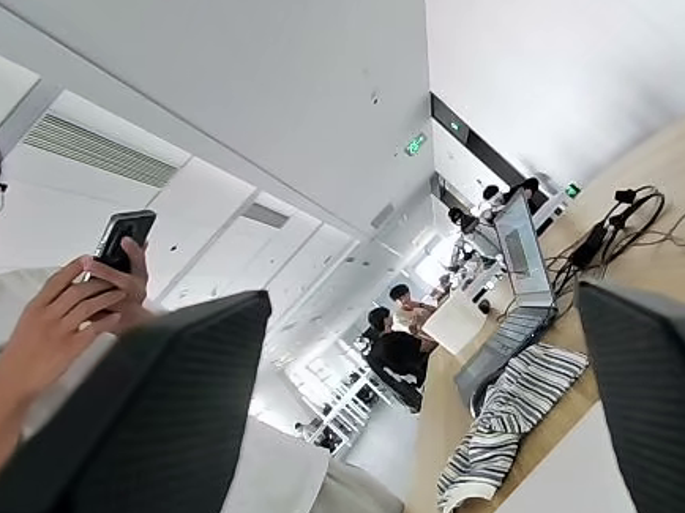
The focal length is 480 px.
Input: I'm trying to tell which is farther from the camera, the spot at column 608, row 378 or the spot at column 520, row 499.
Output: The spot at column 520, row 499 is deeper.
Input: Which one is deeper in the image, the spot at column 22, row 343 or the spot at column 242, row 349?
Output: It would be the spot at column 22, row 343.
Input: Along the viewing direction, how far away is the spot at column 306, row 502?
Output: That's 66.5 cm.
Input: Please tell me the depth of the spot at column 166, row 327 as seen from the camera.
Output: 7.4 cm, roughly.
Input: please estimate depth for the spot at column 621, row 228
Output: Around 91.1 cm.
